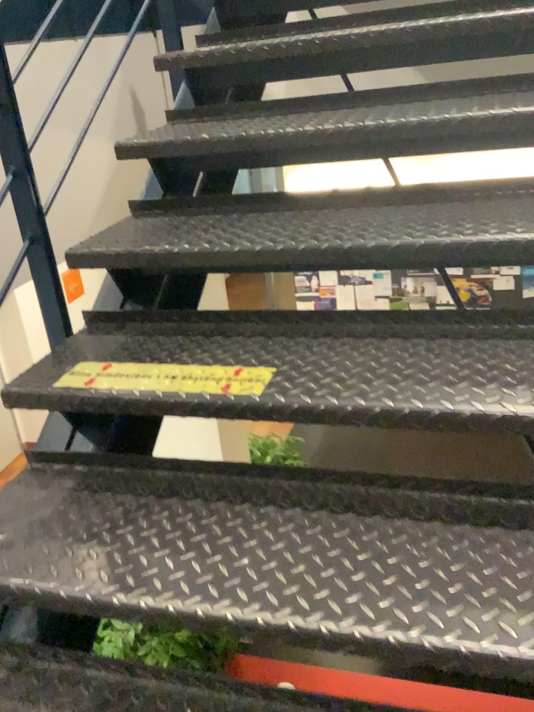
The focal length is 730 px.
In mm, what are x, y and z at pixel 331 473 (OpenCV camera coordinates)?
(108, 197, 1237)

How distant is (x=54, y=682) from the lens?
3.74ft

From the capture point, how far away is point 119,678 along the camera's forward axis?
1.12 meters

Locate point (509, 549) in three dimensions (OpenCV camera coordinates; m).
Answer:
(0.34, 0.27, 1.05)

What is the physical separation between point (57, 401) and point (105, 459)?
19 centimetres

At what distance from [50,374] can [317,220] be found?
0.61 m

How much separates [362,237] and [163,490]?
0.60 m

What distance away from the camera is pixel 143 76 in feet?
12.0

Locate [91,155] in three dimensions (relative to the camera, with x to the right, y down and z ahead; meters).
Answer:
(-0.82, -0.93, 3.38)

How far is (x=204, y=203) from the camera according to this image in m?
1.69

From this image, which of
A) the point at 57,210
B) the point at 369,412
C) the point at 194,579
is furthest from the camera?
the point at 57,210

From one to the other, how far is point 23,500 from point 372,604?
0.67m

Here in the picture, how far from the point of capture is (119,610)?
1.08 m

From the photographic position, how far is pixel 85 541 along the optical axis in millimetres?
1175

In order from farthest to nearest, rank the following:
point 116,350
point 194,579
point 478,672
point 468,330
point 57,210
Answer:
1. point 57,210
2. point 116,350
3. point 468,330
4. point 194,579
5. point 478,672

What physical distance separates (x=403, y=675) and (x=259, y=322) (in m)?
0.74

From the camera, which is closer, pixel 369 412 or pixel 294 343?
pixel 369 412

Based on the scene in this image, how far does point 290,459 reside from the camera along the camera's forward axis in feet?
4.04

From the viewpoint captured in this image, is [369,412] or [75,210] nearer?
[369,412]

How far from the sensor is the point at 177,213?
1.64 metres

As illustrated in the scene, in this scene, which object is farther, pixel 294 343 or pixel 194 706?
pixel 294 343

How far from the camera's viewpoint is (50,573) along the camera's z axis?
1124mm

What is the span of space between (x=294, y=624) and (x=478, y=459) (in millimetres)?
406
